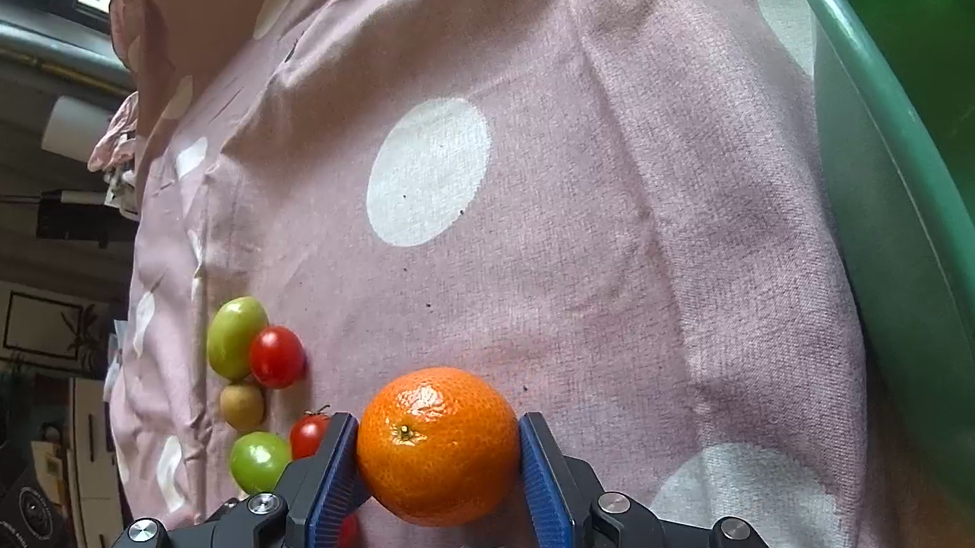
Question: Is the small orange seen at (439, 452) too wide for the fingers, given they open to 3 centimetres? (Y/N)
Answer: Y.

Question: To reach where the small orange seen at (439, 452) sits, must the pink cloth seen at (484, 110) move closer to the camera or farther from the camera?
Answer: closer

Question: From what you can see on screen, is the pink cloth seen at (484, 110) up or down from the small orange seen at (439, 452)?
Answer: up

